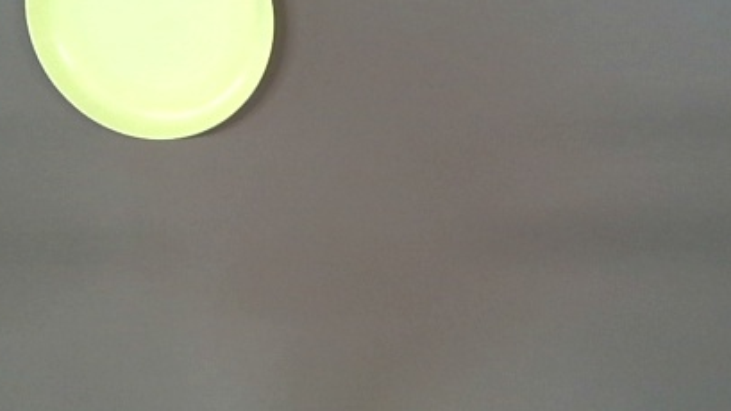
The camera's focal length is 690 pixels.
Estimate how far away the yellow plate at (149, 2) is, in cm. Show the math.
Real span ≈ 18.6 cm
Opposite edges: (25, 12), (272, 12)
Span in the image = 272 − 25 = 247 px
Distance = focal length × real span / span in the image = 690 × 18.6 / 247 = 52.0 cm
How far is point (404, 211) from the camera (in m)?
0.58
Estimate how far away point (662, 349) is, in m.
0.62
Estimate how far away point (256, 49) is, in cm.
52.9
